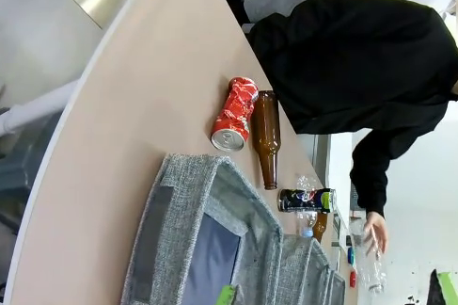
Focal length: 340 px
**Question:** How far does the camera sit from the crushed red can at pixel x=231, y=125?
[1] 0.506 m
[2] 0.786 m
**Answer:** [1] 0.506 m

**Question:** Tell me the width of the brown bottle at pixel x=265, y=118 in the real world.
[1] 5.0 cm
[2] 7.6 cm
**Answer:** [1] 5.0 cm

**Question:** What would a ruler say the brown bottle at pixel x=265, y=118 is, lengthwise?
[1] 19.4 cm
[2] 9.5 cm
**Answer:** [1] 19.4 cm

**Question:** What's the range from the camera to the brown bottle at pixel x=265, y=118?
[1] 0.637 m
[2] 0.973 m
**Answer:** [1] 0.637 m

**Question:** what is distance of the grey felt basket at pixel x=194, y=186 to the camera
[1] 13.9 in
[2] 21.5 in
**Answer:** [1] 13.9 in

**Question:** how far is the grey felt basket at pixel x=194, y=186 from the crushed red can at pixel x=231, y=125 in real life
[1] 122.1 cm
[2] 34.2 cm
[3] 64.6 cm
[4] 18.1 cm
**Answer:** [4] 18.1 cm

